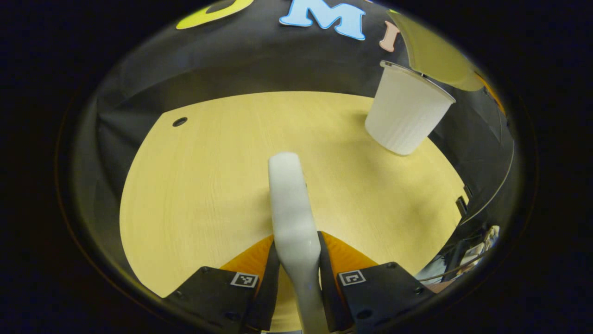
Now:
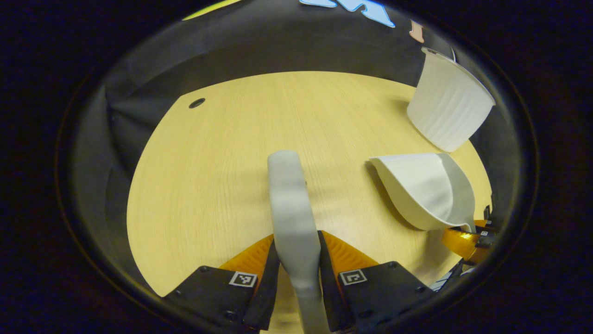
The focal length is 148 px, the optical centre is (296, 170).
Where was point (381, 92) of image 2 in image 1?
[343, 107]
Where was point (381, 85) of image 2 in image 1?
[348, 102]
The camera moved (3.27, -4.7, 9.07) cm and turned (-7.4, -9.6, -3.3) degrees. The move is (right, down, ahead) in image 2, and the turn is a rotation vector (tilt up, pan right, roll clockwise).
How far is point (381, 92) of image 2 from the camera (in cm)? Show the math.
Same point in image 1: (343, 107)
Lens distortion: too large to triangulate
Depth ≈ 36.4 cm
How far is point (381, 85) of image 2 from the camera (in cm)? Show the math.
Same point in image 1: (348, 102)
Lens distortion: too large to triangulate
Depth ≈ 39.9 cm
